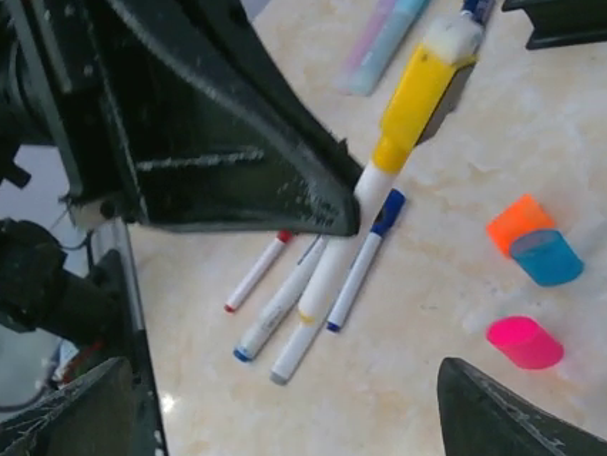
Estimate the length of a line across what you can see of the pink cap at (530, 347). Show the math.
Actual size ≈ 3.3 cm
Opposite edges: (500, 319), (549, 365)
Apparent size = sqrt((549 - 500)^2 + (365 - 319)^2) = 67 px
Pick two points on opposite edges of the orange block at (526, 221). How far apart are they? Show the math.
Actual size ≈ 2.9 cm
Opposite edges: (498, 244), (543, 209)
Apparent size = sqrt((543 - 498)^2 + (244 - 209)^2) = 57 px
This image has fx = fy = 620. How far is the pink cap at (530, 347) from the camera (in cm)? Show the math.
Distance = focal length * actual size / apparent size = 620 * 3.3 / 67 = 30.5 cm
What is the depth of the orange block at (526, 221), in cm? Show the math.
Distance = focal length * actual size / apparent size = 620 * 2.9 / 57 = 31.5 cm
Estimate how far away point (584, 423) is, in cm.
27.6
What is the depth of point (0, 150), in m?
0.30
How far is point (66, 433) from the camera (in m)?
0.10
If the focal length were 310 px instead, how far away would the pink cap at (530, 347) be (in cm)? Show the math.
Distance = focal length * actual size / apparent size = 310 * 3.3 / 67 = 15.3 cm
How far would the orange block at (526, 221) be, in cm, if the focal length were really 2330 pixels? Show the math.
Distance = focal length * actual size / apparent size = 2330 * 2.9 / 57 = 118.5 cm
